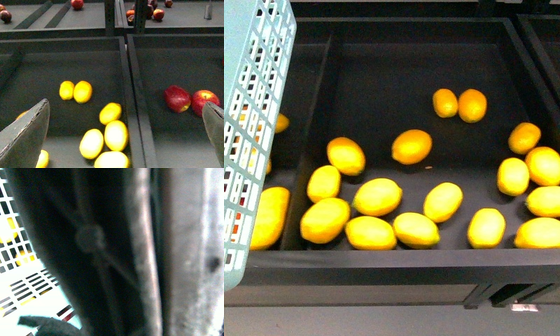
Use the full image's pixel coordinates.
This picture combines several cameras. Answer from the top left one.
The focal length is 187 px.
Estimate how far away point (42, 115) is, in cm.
8.9
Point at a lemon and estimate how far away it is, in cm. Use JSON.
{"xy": [91, 142], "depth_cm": 48.5}
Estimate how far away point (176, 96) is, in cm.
59.6
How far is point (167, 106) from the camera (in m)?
0.638
